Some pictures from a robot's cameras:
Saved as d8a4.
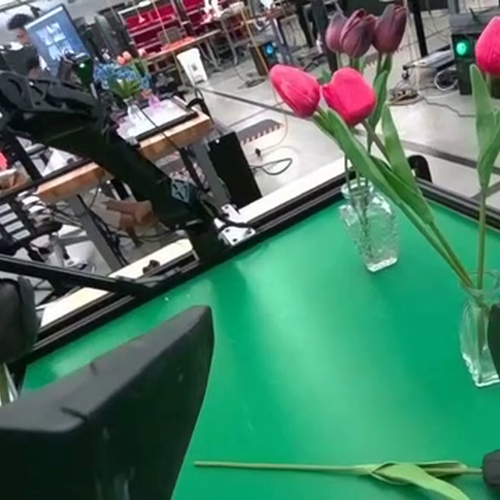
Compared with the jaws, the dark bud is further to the left in the image.
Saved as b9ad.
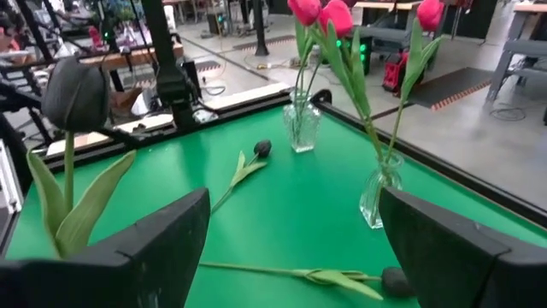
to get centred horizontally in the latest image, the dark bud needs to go right.
